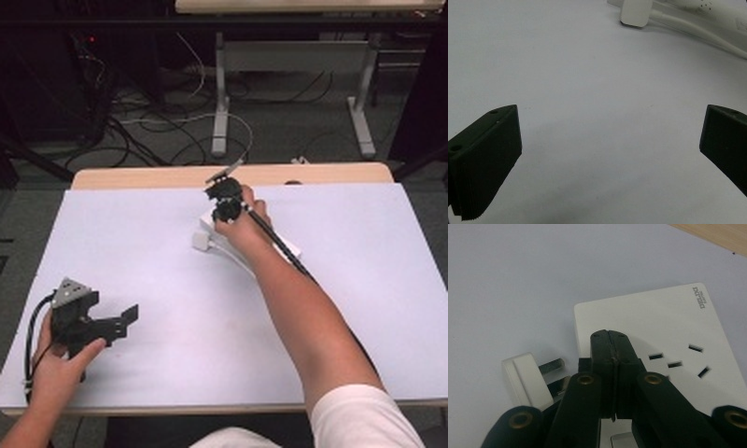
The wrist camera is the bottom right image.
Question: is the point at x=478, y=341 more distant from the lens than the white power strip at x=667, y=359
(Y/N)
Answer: Y.

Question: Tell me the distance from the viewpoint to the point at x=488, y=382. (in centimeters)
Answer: 13.5

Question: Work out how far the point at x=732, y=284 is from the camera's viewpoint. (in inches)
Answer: 6.1

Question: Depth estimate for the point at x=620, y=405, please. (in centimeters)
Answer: 7.7

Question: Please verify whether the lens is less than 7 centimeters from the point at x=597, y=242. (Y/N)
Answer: N.

